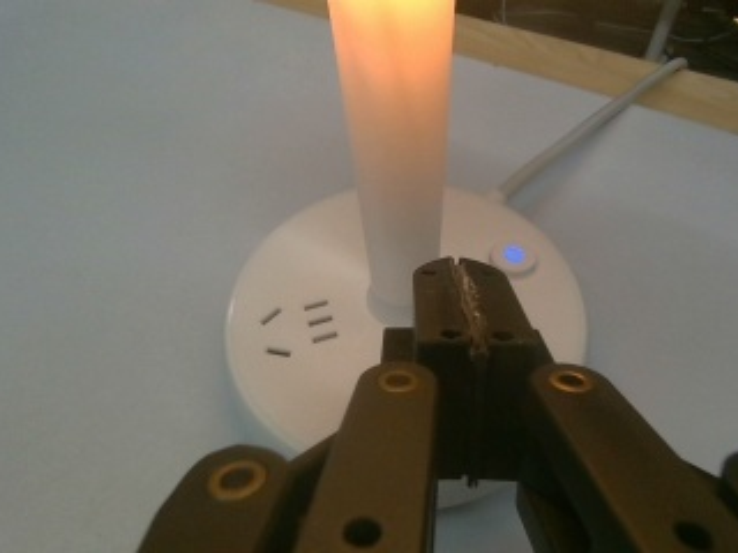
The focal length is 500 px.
range offset pixel (3, 56) behind pixel (545, 443)	28.7 centimeters
distance between pixel (298, 49) and pixel (427, 86)	27.6 centimeters
pixel (35, 40) depth from viewpoint	36.3 centimeters
how much farther pixel (298, 49) is than pixel (492, 362)	25.9 centimeters
pixel (427, 86) depth	9.2 centimeters
pixel (220, 316) depth from viewpoint	20.0 centimeters
